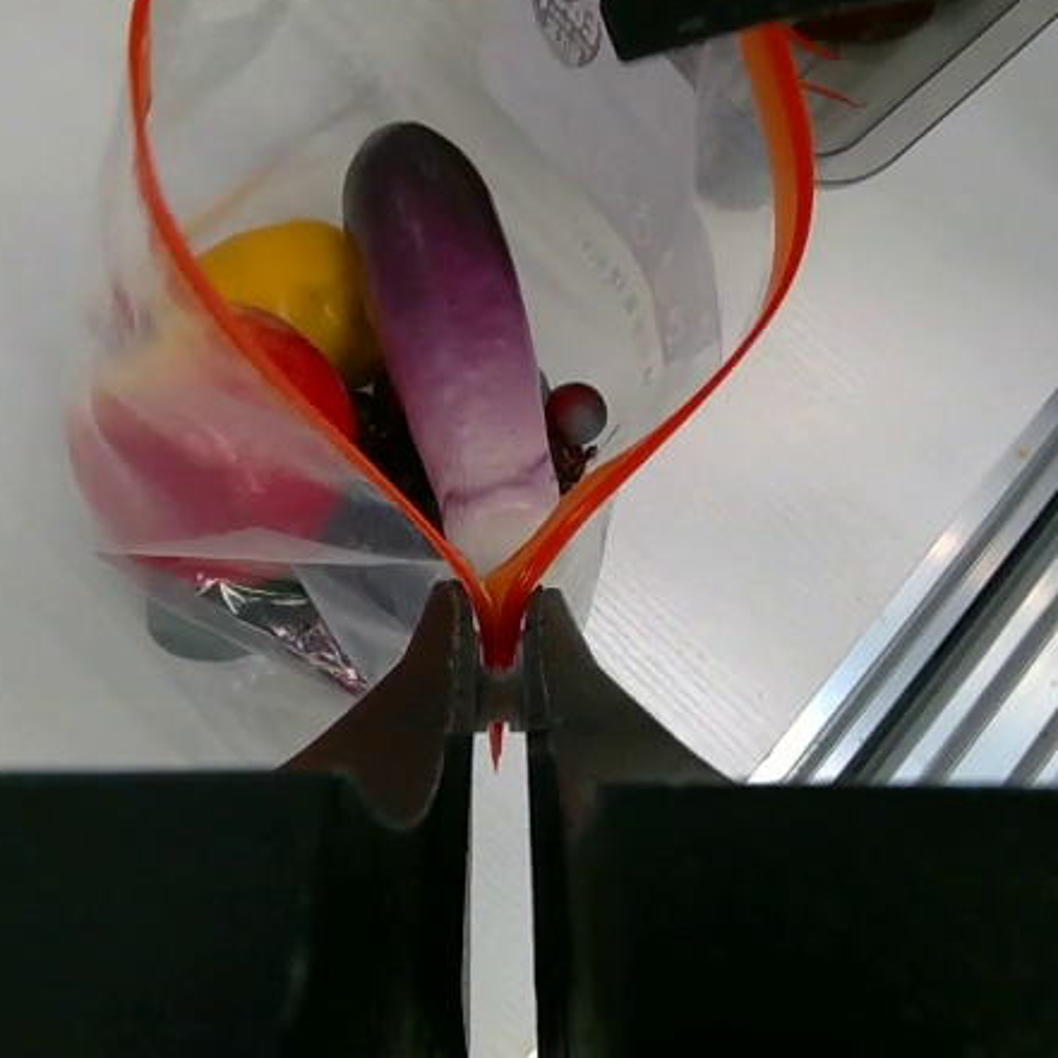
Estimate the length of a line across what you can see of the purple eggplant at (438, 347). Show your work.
Physical size ~ 3.9 cm
Opposite edges: (388, 362), (528, 322)
Apparent size = sqrt((528 - 388)**2 + (362 - 322)**2) = 146 px
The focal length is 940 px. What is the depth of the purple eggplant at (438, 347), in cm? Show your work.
Depth = focal length * physical size / apparent size = 940 * 3.9 / 146 = 25.1 cm
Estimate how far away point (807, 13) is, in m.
0.15
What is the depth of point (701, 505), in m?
0.38
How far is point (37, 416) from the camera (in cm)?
35.0
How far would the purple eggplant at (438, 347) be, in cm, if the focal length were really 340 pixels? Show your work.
Depth = focal length * physical size / apparent size = 340 * 3.9 / 146 = 9.1 cm
